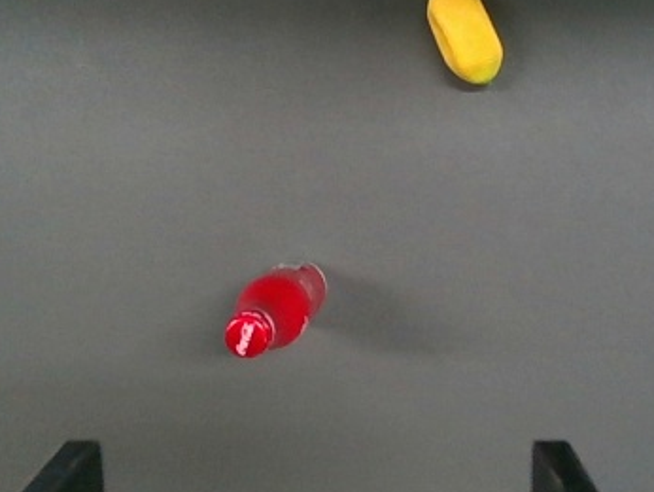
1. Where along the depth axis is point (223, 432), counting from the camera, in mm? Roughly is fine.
675 mm.
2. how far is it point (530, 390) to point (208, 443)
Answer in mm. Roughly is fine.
283 mm.
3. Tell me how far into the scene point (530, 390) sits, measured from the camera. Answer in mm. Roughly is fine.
638 mm.
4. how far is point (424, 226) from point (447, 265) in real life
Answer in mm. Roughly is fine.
39 mm.
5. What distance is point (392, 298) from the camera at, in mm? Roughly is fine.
641 mm.
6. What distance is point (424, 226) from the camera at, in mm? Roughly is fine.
631 mm.
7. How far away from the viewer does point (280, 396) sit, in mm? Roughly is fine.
663 mm.
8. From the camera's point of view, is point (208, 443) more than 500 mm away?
Yep.
